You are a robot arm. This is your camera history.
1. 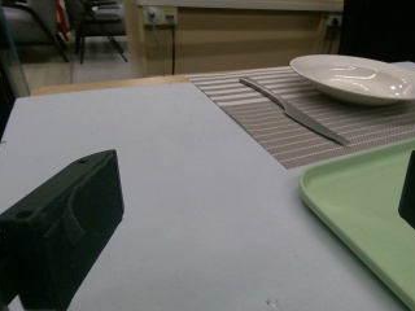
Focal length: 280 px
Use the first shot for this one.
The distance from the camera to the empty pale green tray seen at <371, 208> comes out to 8.3 in.
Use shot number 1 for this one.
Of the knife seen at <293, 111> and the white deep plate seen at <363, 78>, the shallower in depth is the knife.
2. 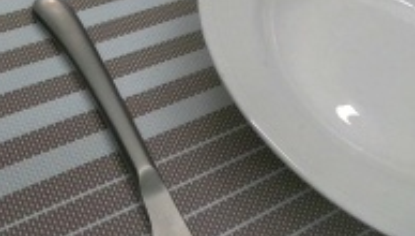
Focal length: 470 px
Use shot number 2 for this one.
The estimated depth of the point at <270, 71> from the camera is 8.0 in.
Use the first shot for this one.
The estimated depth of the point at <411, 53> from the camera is 46.0 in.
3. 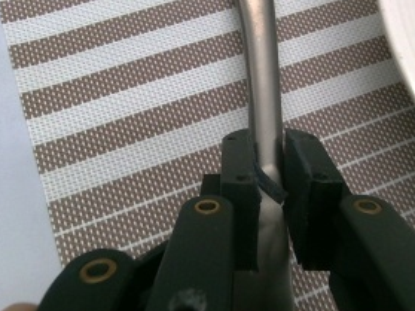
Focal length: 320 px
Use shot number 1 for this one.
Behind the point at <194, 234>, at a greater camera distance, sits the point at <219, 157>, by 3.2 in.
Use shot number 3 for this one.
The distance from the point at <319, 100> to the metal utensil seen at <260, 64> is 1.4 in.
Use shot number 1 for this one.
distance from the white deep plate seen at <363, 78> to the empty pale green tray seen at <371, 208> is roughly 13.6 in
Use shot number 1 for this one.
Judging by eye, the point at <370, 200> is 8.6 in from the camera.
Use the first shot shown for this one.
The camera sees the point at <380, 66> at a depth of 18.4 in.
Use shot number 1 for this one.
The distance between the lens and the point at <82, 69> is 112.1 in.
